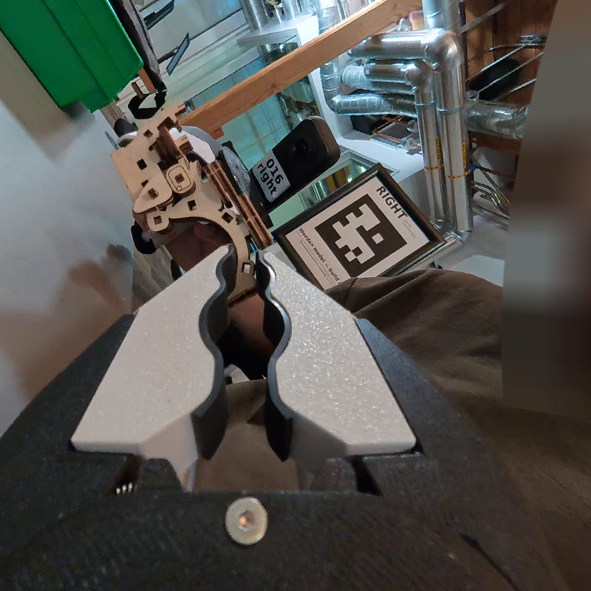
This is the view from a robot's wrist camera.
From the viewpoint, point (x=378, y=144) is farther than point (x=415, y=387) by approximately 3.888 m.
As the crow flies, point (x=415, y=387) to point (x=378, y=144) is 4.333 m.
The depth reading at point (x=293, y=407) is 0.072 m.
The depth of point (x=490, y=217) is 3.453 m.
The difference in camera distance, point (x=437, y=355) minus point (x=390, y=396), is 0.275 m.
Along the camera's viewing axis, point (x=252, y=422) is 0.351 m out.
